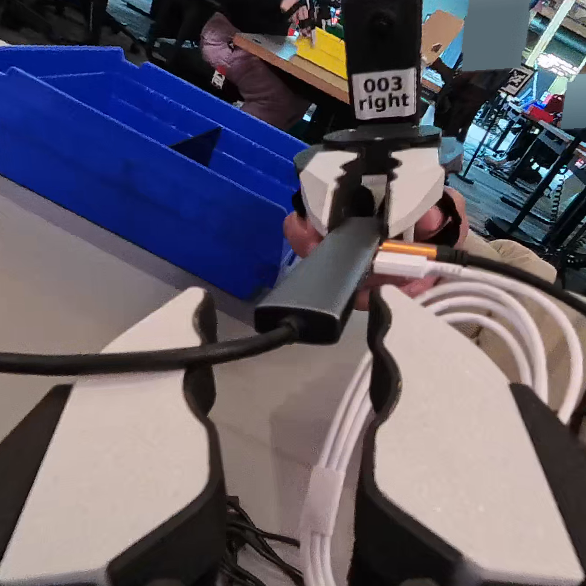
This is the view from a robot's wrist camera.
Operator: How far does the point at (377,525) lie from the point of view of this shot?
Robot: around 6.8 centimeters
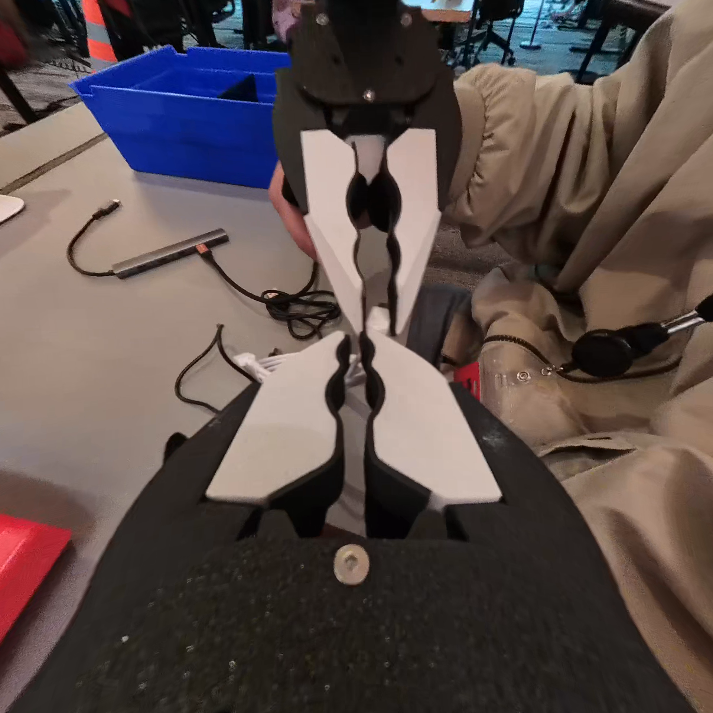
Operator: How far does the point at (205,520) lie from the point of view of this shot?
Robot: around 5.9 centimeters
